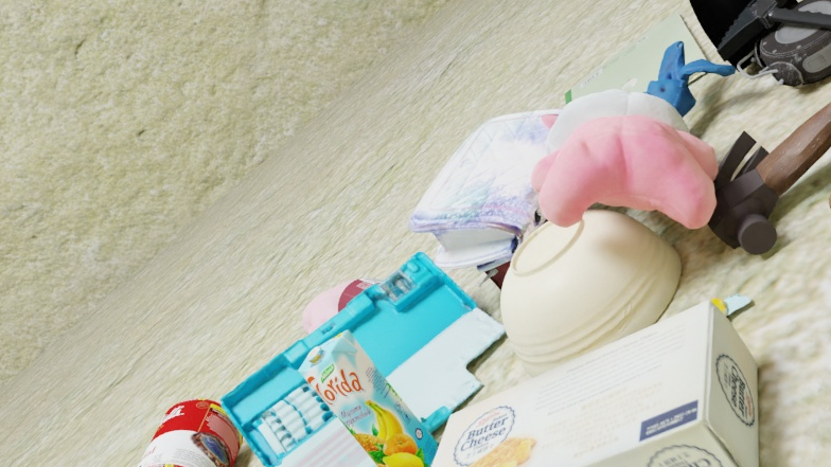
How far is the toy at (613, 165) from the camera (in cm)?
75.3
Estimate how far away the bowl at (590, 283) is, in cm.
75.0
